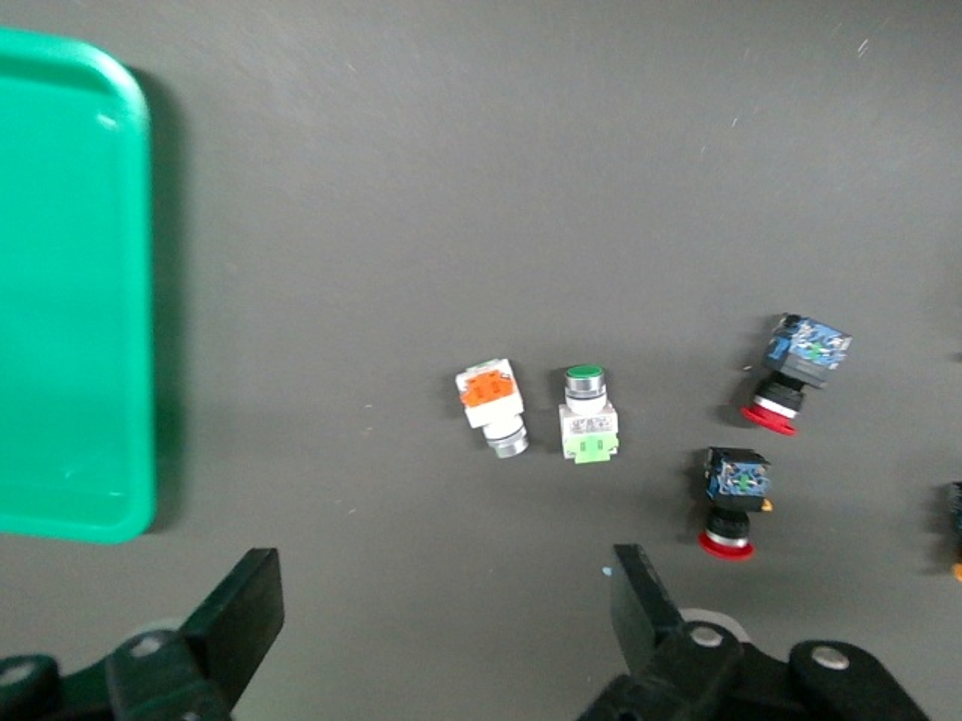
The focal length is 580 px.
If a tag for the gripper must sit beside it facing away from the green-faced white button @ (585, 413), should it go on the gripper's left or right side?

left

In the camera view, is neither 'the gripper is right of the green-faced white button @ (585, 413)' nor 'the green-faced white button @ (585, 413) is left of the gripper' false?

no

